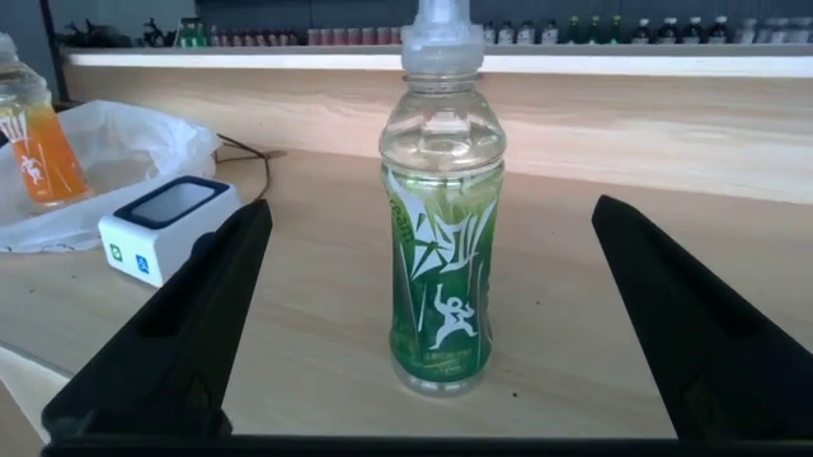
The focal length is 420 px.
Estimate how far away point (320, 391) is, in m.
0.285
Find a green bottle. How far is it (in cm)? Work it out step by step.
Location: (438, 292)
Endpoints: (388, 196), (499, 196)
Size in pixels = 499 − 388 = 111 px
Actual size ≈ 5.9 cm
Depth = focal length × actual size / size in pixels = 420 × 5.9 / 111 = 22.3 cm
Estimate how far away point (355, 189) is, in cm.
59.6
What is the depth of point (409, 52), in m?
0.190
